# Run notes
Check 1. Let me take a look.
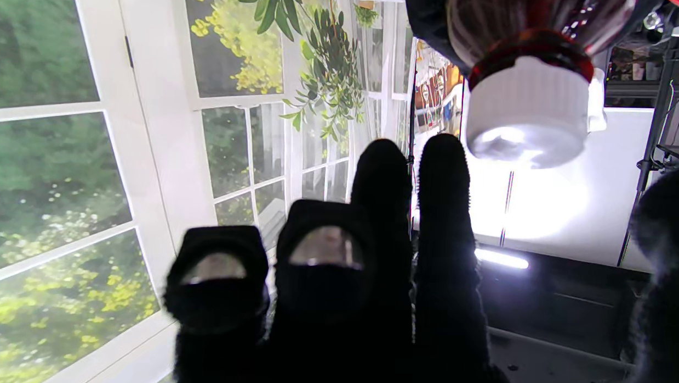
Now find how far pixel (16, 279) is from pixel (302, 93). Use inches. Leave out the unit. 22.0
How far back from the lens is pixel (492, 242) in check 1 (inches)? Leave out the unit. 127.3
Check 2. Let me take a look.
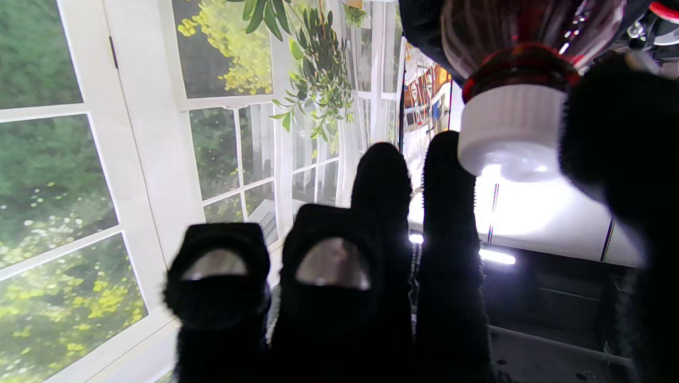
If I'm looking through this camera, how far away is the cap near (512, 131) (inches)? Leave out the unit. 2.8
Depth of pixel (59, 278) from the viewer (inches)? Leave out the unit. 15.6
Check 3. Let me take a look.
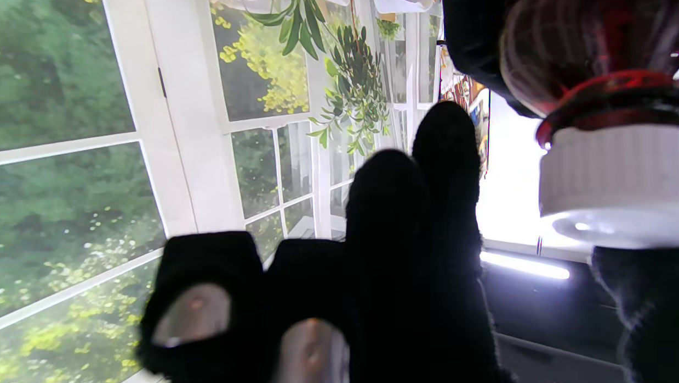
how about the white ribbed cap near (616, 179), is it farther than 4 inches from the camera Nope.
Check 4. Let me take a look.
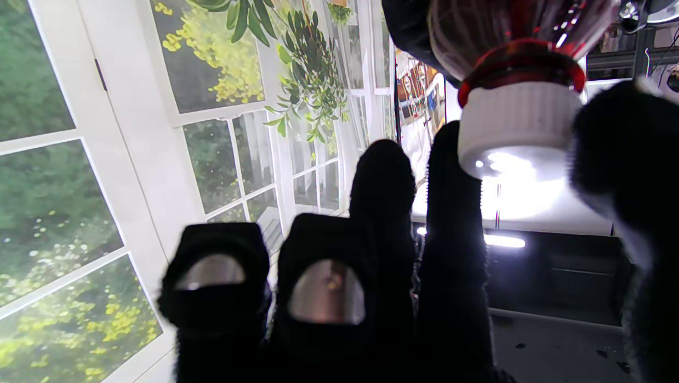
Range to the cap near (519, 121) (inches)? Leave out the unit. 3.0
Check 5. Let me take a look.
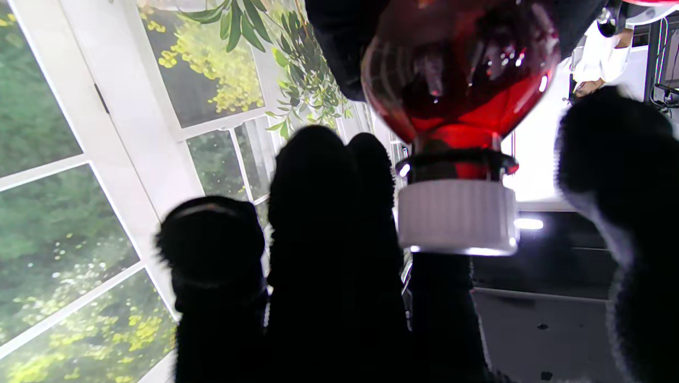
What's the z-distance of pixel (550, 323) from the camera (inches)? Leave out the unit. 97.3
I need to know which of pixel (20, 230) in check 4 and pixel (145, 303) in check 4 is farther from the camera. pixel (145, 303) in check 4
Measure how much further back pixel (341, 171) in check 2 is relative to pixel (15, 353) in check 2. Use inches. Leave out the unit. 25.0
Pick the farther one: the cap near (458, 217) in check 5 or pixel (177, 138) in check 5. pixel (177, 138) in check 5
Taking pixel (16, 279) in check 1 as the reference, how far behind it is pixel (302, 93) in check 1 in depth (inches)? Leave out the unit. 13.5
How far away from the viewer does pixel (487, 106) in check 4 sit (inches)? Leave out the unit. 3.2
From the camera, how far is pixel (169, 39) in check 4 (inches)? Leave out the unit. 17.8
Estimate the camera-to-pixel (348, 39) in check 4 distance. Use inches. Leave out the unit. 38.9
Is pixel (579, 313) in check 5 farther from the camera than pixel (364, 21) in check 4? Yep.
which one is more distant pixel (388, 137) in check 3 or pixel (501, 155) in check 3 pixel (501, 155) in check 3
